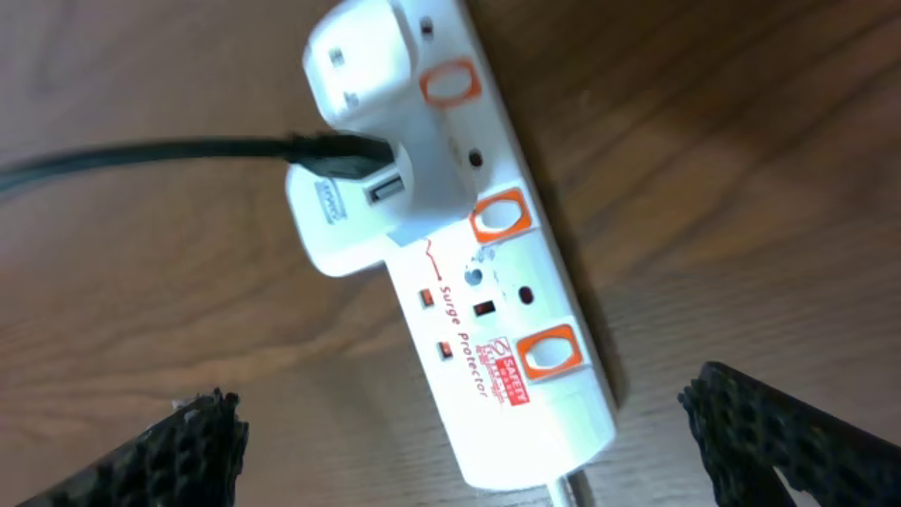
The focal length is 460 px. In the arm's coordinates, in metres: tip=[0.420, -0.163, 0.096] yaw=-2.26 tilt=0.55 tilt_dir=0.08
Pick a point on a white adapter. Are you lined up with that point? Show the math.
White adapter: at (430, 195)
Spot straight below the gripper: (532, 336)
Gap right in the image ≈ -0.026 m
Gap up in the image ≈ 0.051 m
Image right, in the arm's axes = (cos(yaw), sin(yaw)) = (cos(-2.26), sin(-2.26)) = (-0.636, -0.772)
Image up, in the arm's axes = (-sin(yaw), cos(yaw)) = (0.772, -0.636)
Move = gap right × image right + gap up × image up = -0.026 × (-0.636, -0.772) + 0.051 × (0.772, -0.636) = (0.056, -0.012) m
Target = tip + move = (0.420, -0.163) + (0.056, -0.012) = (0.476, -0.175) m
Length of the move = √(0.056² + (-0.012)²) = 0.057 m
Lined up (within 0.02 m)? 0.057 ≥ 0.02, so no
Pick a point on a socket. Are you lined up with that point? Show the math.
Socket: at (493, 296)
Spot straight below the gripper: (532, 336)
Gap right in the image ≈ -0.016 m
Gap up in the image ≈ 0.014 m
Image right, in the arm's axes = (cos(yaw), sin(yaw)) = (cos(-2.26), sin(-2.26)) = (-0.636, -0.772)
Image up, in the arm's axes = (-sin(yaw), cos(yaw)) = (0.772, -0.636)
Move = gap right × image right + gap up × image up = -0.016 × (-0.636, -0.772) + 0.014 × (0.772, -0.636) = (0.021, 0.003) m
Target = tip + move = (0.420, -0.163) + (0.021, 0.003) = (0.441, -0.160) m
Length of the move = √(0.021² + 0.003²) = 0.021 m
Lined up (within 0.02 m)? 0.021 ≥ 0.02, so no
